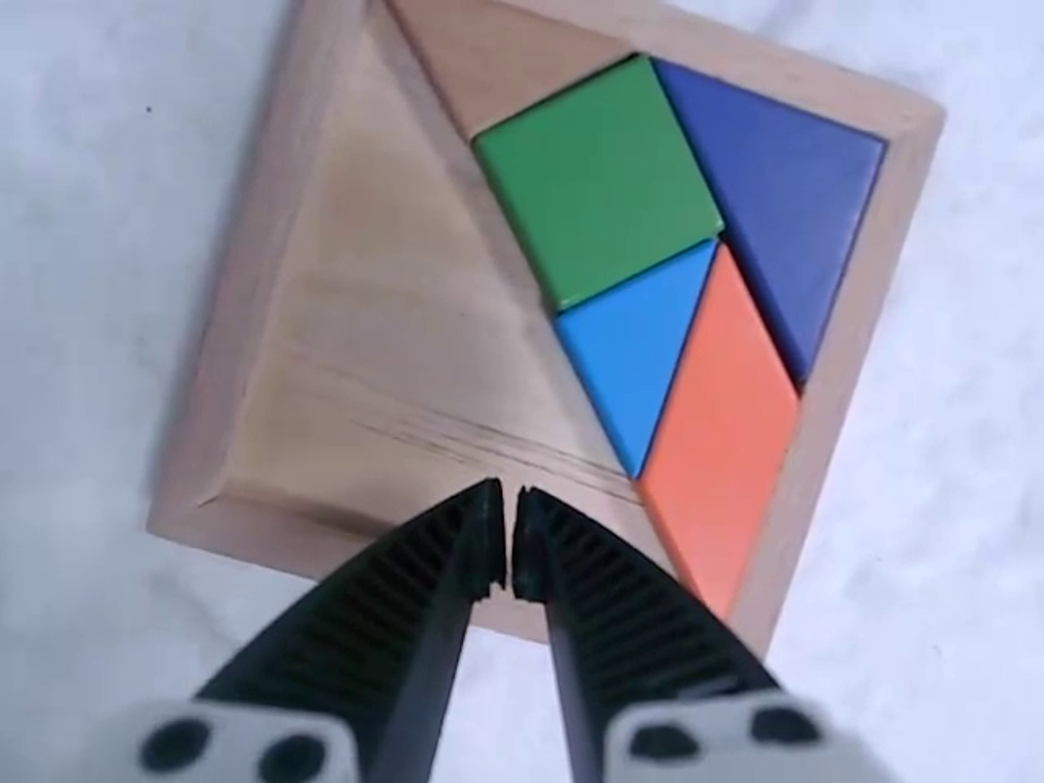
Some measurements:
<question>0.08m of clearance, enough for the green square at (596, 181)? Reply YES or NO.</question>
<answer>YES</answer>
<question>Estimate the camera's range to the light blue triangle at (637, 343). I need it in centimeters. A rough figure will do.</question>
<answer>13cm</answer>
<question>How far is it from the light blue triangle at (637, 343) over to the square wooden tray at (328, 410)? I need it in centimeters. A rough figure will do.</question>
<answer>6cm</answer>
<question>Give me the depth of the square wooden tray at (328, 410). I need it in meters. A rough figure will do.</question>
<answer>0.14m</answer>
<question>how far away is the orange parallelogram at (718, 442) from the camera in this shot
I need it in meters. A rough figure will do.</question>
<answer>0.14m</answer>
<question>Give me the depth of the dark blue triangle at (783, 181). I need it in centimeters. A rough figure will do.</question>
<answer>14cm</answer>
